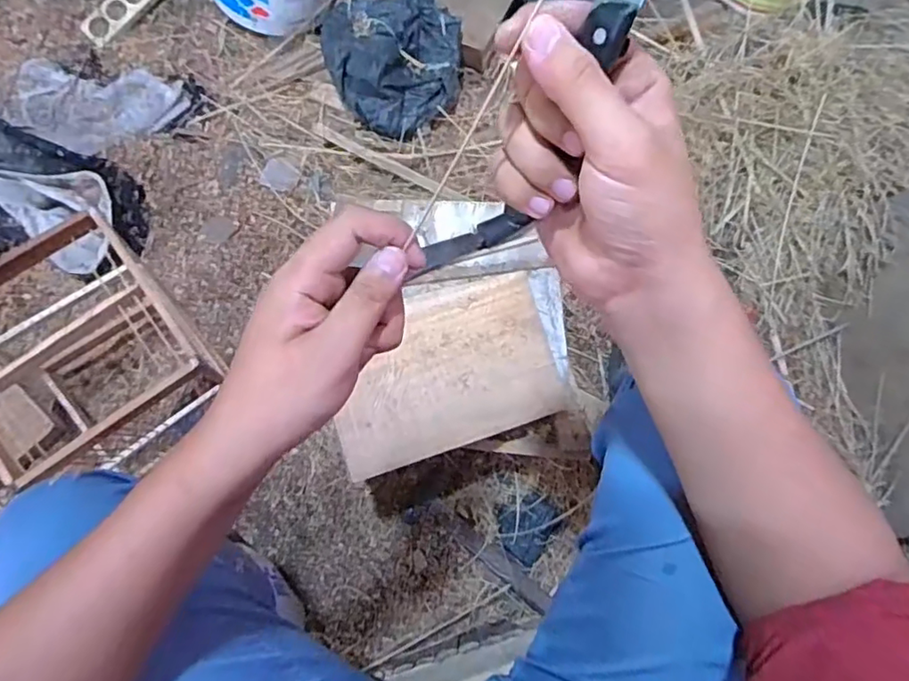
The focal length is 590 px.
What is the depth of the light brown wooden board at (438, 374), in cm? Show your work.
Endpoints: (334, 422), (566, 340)
Actual span ≈ 30.4 cm
Span in the image = √((566 - 334)² + (422 - 340)²) = 246 px
Depth = focal length × actual span / span in the image = 590 × 30.4 / 246 = 72.9 cm
